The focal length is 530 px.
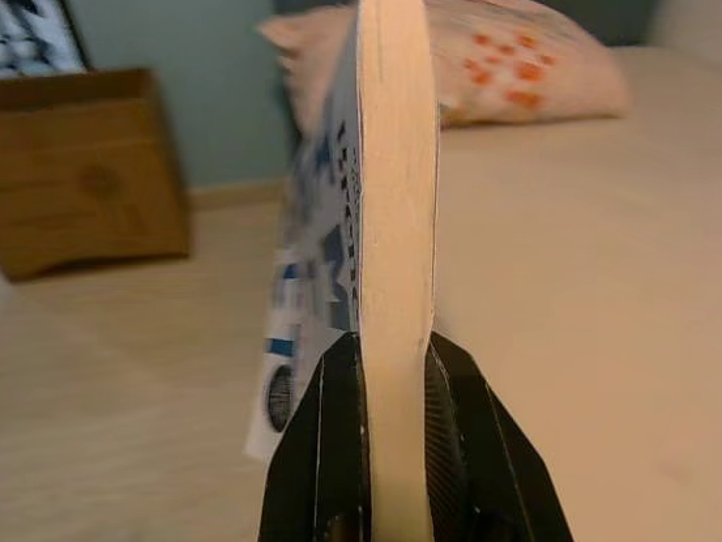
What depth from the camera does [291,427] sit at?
7.5 cm

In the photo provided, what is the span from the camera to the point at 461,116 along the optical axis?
2.933ft

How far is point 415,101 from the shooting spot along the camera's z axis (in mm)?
102

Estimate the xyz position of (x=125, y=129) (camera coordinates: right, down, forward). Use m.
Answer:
(-0.435, -0.261, 0.984)

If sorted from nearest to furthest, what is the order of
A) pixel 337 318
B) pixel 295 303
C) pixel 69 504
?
pixel 337 318 < pixel 295 303 < pixel 69 504

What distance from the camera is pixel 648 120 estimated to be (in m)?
0.928

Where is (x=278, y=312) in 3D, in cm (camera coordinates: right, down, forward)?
(-3.0, 1.5, 19.3)

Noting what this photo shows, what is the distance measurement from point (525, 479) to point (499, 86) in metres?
0.894

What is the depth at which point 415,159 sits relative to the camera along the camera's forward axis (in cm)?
9.9

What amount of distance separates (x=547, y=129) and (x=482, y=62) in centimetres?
15.8

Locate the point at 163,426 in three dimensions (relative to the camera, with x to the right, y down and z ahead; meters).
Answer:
(-0.354, 0.280, 0.949)

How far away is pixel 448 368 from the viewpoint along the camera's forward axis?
0.273 feet

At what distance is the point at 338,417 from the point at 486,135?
88.5 centimetres

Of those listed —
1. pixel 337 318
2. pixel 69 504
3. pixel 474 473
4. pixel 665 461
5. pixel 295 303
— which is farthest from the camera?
pixel 69 504

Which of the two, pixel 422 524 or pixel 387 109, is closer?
pixel 422 524

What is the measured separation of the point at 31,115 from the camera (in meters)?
0.923

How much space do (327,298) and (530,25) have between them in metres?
0.967

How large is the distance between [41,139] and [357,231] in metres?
1.059

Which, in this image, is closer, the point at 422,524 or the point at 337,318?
the point at 422,524

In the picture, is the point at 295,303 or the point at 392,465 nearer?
the point at 392,465

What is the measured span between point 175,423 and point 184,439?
0.123 ft

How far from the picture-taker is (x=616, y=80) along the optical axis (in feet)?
3.069

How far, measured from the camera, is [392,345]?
0.087 metres
